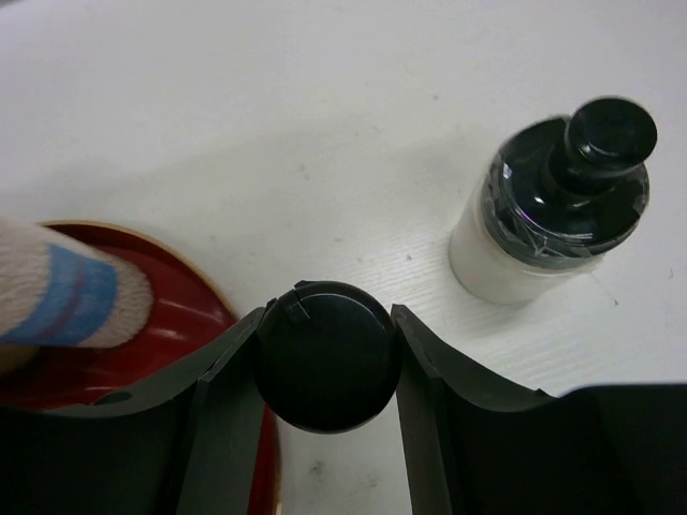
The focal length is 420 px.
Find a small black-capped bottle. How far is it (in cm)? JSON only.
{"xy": [561, 197], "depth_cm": 14.7}
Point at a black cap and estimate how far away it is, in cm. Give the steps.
Location: (327, 356)
Endpoints: (327, 282), (327, 431)
Span in pixels = 431 - 282 = 149 px
Actual span ~ 4.1 cm
Depth = focal length * actual span / span in pixels = 420 * 4.1 / 149 = 11.6 cm
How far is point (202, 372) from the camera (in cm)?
8.8
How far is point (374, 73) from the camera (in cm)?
30.6
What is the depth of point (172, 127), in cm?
31.3
